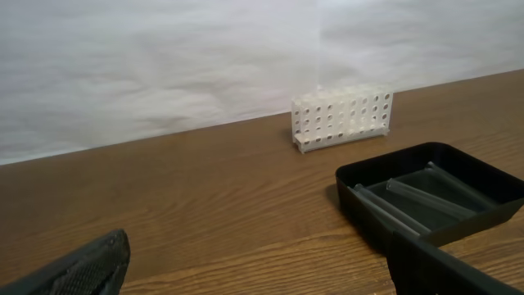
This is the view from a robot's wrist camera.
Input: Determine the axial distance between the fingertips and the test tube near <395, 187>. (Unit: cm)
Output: 25.1
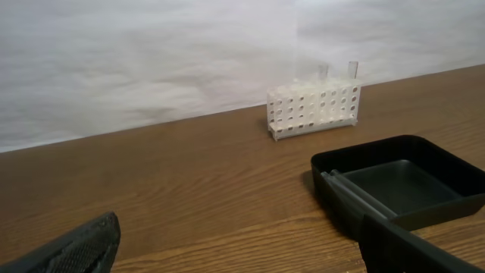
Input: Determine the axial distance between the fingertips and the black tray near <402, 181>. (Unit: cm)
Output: 22.9
